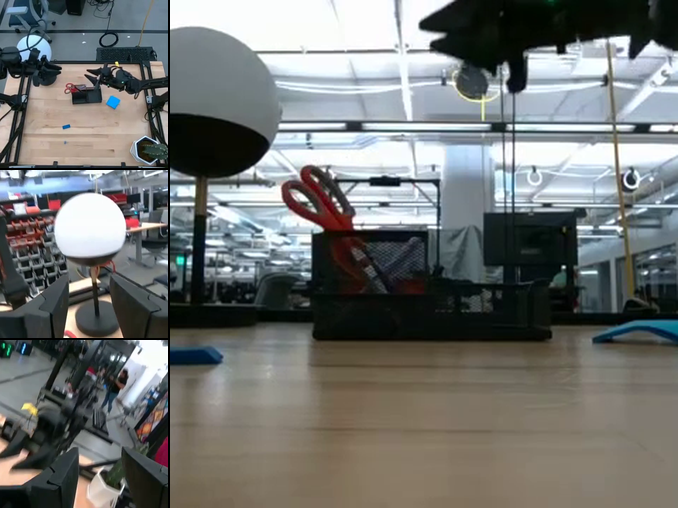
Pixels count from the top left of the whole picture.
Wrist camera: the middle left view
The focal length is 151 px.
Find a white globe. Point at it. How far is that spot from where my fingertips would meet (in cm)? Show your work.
Where the fingertips would meet: at (88, 280), depth ≈ 10.9 cm
White globe: at (90, 226), depth ≈ 35.4 cm
Forward = object depth − fingertip depth = 35.4 − 10.9 = 24.5 cm
Right of the fingertips ≈ 2.8 cm
Down from the fingertips ≈ -8.5 cm
Distance = √(forward² + right² + down²) = √(24.5² + 2.8² + (-8.5)²) = 26.1 cm
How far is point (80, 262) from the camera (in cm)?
39.4
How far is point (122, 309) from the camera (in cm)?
8.3
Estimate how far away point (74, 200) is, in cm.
38.2
